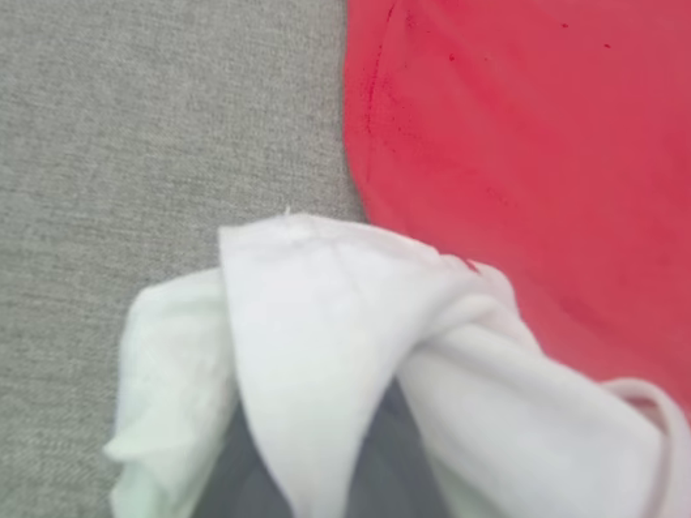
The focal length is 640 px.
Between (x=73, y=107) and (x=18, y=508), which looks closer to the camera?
(x=18, y=508)

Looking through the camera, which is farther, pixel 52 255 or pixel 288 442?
pixel 52 255

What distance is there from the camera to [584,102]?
8.91 inches

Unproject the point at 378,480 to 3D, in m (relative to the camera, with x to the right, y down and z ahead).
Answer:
(0.004, 0.025, 0.070)

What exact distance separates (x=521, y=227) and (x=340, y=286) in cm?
10.2

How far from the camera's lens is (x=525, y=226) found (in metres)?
0.181

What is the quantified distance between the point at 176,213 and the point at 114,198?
15 mm

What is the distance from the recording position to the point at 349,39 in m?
0.208

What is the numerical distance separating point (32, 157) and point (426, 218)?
0.101 metres

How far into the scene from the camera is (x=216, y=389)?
0.292 ft

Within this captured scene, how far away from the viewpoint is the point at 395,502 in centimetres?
6.8

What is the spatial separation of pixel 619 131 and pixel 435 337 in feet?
0.526

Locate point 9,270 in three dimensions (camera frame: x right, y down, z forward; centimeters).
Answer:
(-7.4, 0.2, 14.1)

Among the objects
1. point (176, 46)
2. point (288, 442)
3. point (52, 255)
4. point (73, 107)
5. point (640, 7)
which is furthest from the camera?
point (640, 7)

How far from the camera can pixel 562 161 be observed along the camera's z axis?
203 millimetres

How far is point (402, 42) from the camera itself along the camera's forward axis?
21.4 centimetres

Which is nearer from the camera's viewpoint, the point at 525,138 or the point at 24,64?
the point at 24,64

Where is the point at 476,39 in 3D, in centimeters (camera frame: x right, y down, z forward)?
(4.6, -7.8, 22.7)

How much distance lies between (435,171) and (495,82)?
5.2 cm

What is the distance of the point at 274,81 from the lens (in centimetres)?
19.5

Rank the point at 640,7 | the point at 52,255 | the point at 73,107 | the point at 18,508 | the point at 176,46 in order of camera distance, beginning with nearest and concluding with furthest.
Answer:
the point at 18,508 < the point at 52,255 < the point at 73,107 < the point at 176,46 < the point at 640,7

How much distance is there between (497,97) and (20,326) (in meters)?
0.157

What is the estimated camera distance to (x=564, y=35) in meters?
0.250
